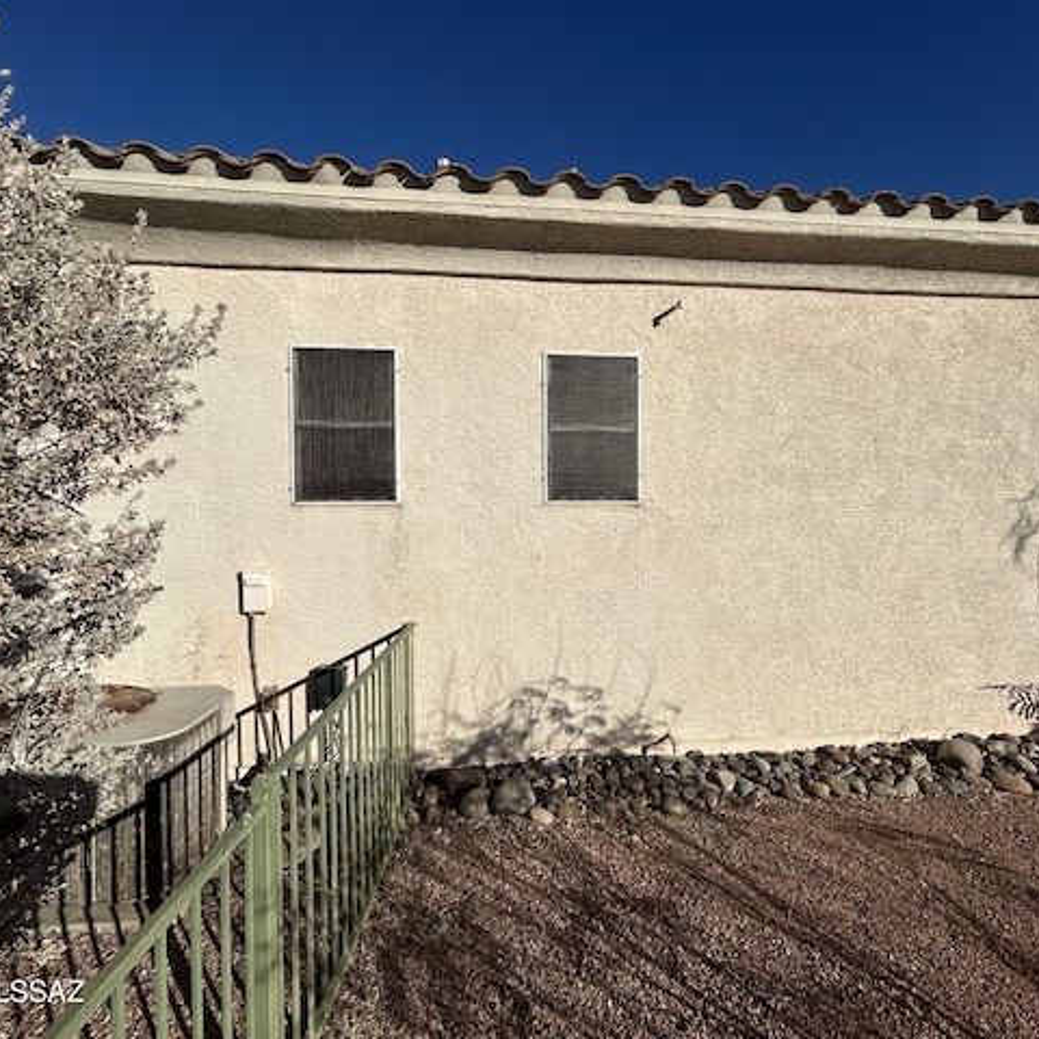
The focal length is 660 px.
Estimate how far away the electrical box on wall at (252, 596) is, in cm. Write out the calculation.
Endpoints: (254, 569), (254, 616)
Physical span: about 30.1 cm
Span in the image = 616 - 569 = 47 px
Distance from the camera = focal length * physical span / span in the image = 660 * 30.1 / 47 = 422.7 cm
